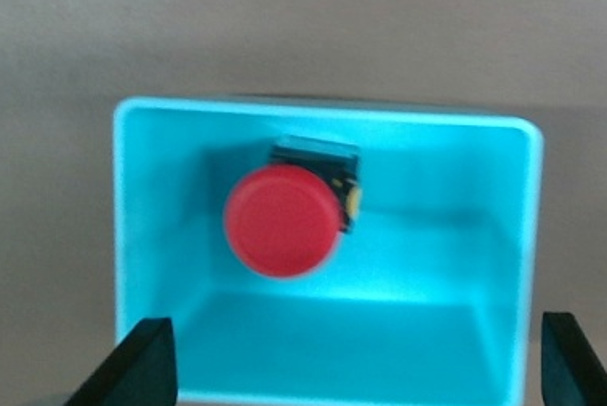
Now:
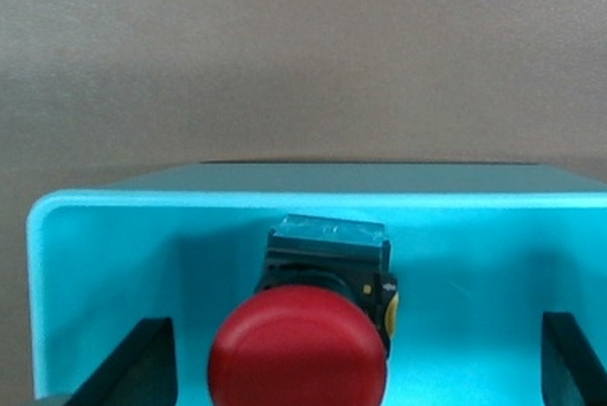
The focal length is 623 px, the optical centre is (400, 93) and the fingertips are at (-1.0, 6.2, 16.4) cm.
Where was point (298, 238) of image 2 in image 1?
[292, 148]
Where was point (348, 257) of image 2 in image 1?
[325, 160]
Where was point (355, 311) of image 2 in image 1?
[320, 186]
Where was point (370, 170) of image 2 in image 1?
[346, 104]
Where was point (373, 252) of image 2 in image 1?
[344, 160]
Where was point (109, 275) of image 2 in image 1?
[161, 165]
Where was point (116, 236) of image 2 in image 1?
[166, 140]
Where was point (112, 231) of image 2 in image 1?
[164, 136]
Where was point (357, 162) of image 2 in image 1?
[340, 98]
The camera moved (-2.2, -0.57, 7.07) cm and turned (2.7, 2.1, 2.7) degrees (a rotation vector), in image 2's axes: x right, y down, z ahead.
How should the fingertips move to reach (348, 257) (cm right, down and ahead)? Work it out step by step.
In image 1: (325, 160)
Lens distortion: small
Without the rotation = (325, 160) rotated by (-2.7, -2.1, -2.7) degrees = (305, 194)
Shift in y = 194 - 257 = -63 px
Pixels from centre = 194 - 93 = 101 px
Depth = (focal length * move down - pixels from centre * move ahead) / shift = (623 * (-0.57) - 101 * 7.07) / (-63) = (-355.11 - 714.07) / (-63) = -1069.18 / (-63) = 17.0 cm
Right of the camera = (x - centre x) * depth / focal length = (348 - 400) * 17.0 / 623 = -1.4 cm
Down from the camera = (y - centre y) * depth / focal length = (257 - 93) * 17.0 / 623 = 4.5 cm
Offset = (right, down, depth) - fingertips = (-1.4, 4.5, 17.0) - (-1.0, 6.2, 16.4) = (-0.4, -1.7, 0.6) cm
Is that point where the fingertips would close? maybe
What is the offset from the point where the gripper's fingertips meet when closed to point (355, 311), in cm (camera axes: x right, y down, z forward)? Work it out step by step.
In image 1: (320, 186)
Lens distortion: small
Without the rotation = (320, 186) rotated by (-2.7, -2.1, -2.7) degrees = (301, 221)
Shift in y = 221 - 311 = -90 px
Pixels from centre = 221 - 93 = 128 px
Depth = (focal length * move down - pixels from centre * move ahead) / shift = (623 * (-0.57) - 128 * 7.07) / (-90) = (-355.11 - 904.96) / (-90) = -1260.07 / (-90) = 14.0 cm
Right of the camera = (x - centre x) * depth / focal length = (355 - 400) * 14.0 / 623 = -1.0 cm
Down from the camera = (y - centre y) * depth / focal length = (311 - 93) * 14.0 / 623 = 4.9 cm
Offset = (right, down, depth) - fingertips = (-1.0, 4.9, 14.0) - (-1.0, 6.2, 16.4) = (0.0, -1.3, -2.4) cm
Is that point where the fingertips would close? maybe
